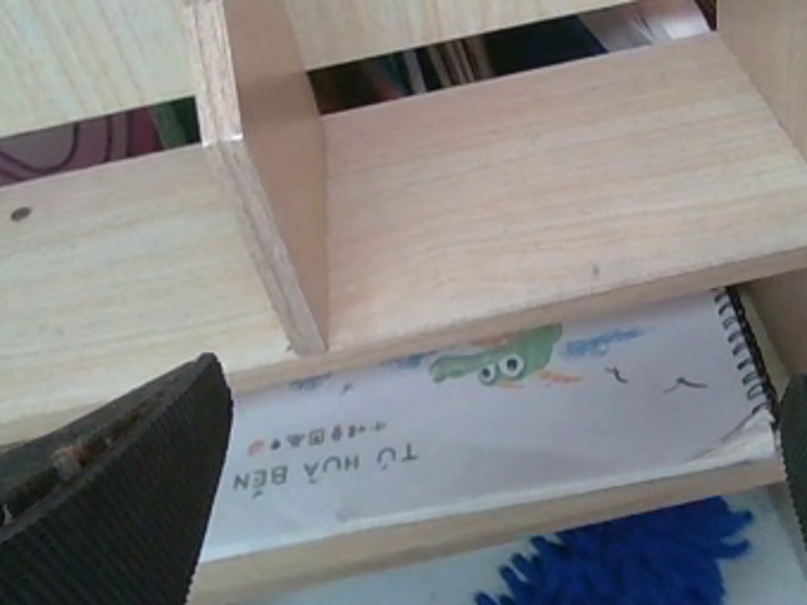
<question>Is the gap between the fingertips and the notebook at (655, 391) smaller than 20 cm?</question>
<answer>no</answer>
